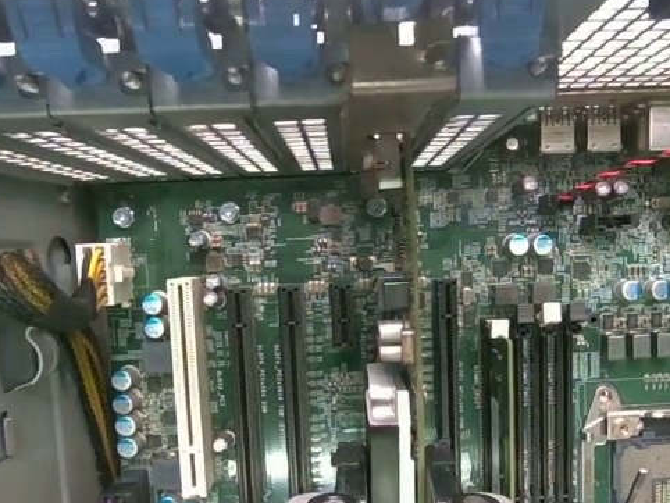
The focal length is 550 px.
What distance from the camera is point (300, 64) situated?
4.24 inches

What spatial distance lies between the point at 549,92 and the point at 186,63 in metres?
0.07

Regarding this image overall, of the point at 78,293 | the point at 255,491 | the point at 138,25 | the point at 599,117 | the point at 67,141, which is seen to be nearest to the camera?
the point at 138,25

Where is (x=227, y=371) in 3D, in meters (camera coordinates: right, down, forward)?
(-0.044, 0.050, 0.226)

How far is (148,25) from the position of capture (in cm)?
10.0

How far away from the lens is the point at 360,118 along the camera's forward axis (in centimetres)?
13.3

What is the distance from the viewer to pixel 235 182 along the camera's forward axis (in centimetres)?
22.7

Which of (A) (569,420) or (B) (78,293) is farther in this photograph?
(A) (569,420)

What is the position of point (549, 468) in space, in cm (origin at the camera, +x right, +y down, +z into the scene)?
(9.1, 9.2, 22.0)

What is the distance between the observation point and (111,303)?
20.6cm

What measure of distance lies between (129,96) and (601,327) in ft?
0.64

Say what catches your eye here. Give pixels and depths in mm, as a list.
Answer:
- gpu (389,463): 126 mm
- empty CPU socket (660,466): 218 mm
- motherboard (277,227): 226 mm

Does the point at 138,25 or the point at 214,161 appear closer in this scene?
the point at 138,25

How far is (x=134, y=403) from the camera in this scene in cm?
22.3

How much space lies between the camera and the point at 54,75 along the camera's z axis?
0.353ft

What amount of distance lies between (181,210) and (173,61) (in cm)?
12.8

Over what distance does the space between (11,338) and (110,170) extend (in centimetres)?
6.3

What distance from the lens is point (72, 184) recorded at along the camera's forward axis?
0.22 metres
